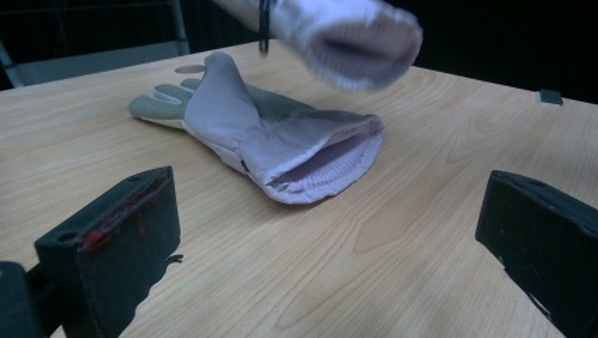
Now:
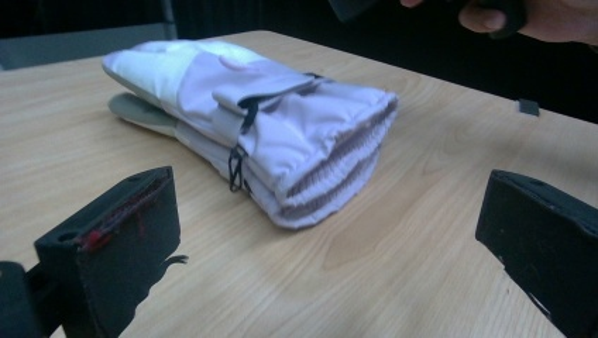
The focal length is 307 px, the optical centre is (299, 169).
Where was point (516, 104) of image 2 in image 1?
[537, 95]
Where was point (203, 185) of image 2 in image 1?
[229, 178]
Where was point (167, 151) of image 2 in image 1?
[191, 149]
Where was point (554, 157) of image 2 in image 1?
[584, 142]
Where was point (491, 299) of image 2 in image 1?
hidden
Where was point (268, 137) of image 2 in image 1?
moved
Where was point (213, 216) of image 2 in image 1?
[241, 206]
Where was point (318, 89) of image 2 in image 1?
moved
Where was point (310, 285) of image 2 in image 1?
[344, 267]
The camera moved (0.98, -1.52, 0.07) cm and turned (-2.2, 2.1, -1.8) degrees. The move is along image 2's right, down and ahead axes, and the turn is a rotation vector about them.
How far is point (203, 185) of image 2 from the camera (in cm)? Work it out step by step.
Same point in image 1: (229, 178)
Lens distortion: small
Corrected for the turn = (229, 178) rotated by (2.2, -2.1, 1.8) degrees = (217, 164)
Disparity in y = 164 − 185 = -21 px
Pixels from centre = 164 − 169 = -5 px
Depth = (focal length × move down − pixels from centre × move ahead) / disparity = (307 × (-1.52) − (-5) × 0.07) / (-21) = (-466.64 − (-0.35)) / (-21) = -466.29 / (-21) = 22.2 cm
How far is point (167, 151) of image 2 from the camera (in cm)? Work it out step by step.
Same point in image 1: (191, 149)
Lens distortion: small
Corrected for the turn = (191, 149) rotated by (2.2, -2.1, 1.8) degrees = (179, 133)
Disparity in y = 133 − 151 = -18 px
Pixels from centre = 133 − 169 = -36 px
Depth = (focal length × move down − pixels from centre × move ahead) / disparity = (307 × (-1.52) − (-36) × 0.07) / (-18) = (-466.64 − (-2.52)) / (-18) = -464.12 / (-18) = 25.8 cm
